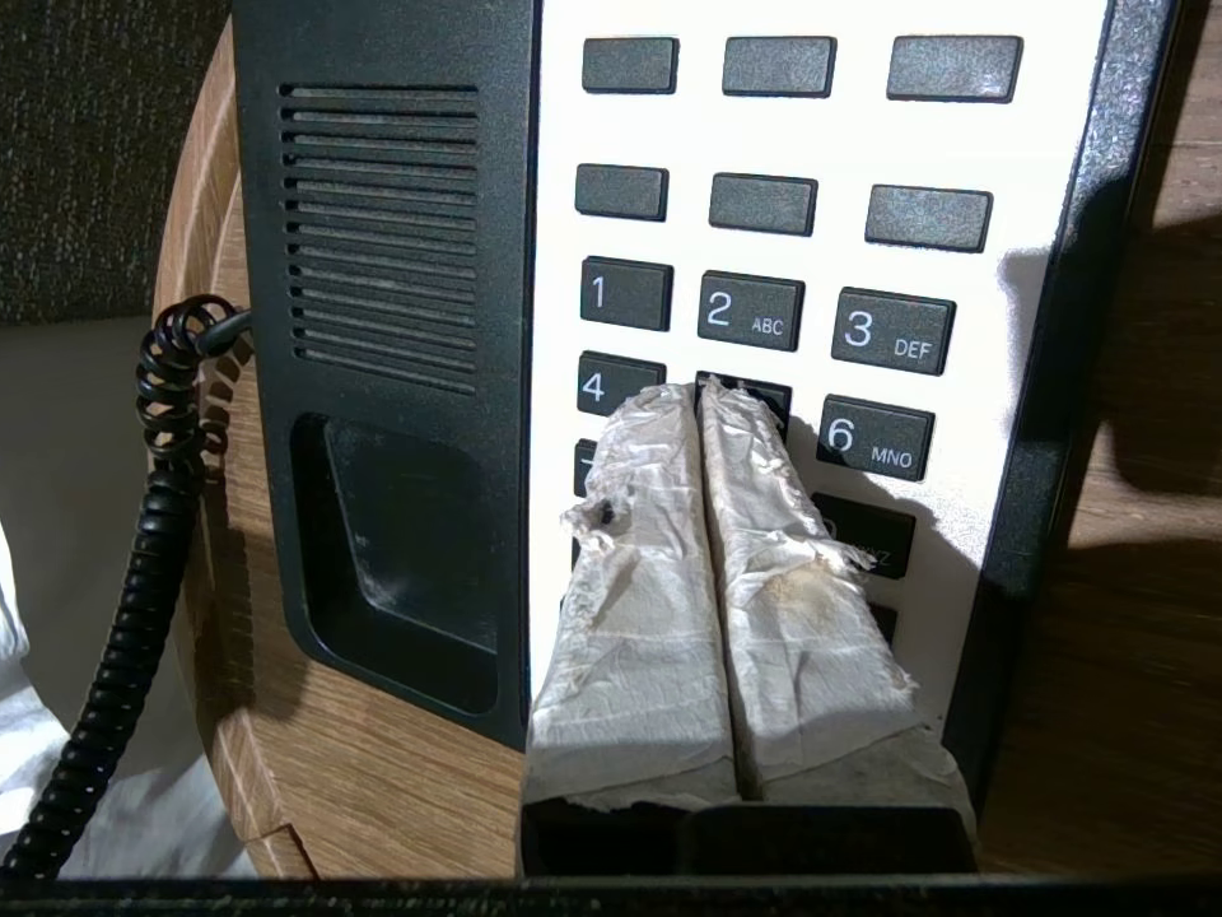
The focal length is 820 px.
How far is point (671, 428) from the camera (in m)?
0.116
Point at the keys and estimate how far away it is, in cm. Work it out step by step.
Pixel: (766, 312)
Endpoints: (700, 305), (798, 317)
Size in the image = √((798 - 700)² + (317 - 305)²) = 99 px
True size ≈ 1.5 cm
Depth = focal length · true size / size in the image = 820 · 1.5 / 99 = 12.4 cm
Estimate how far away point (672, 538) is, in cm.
9.9
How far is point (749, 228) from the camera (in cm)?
11.4
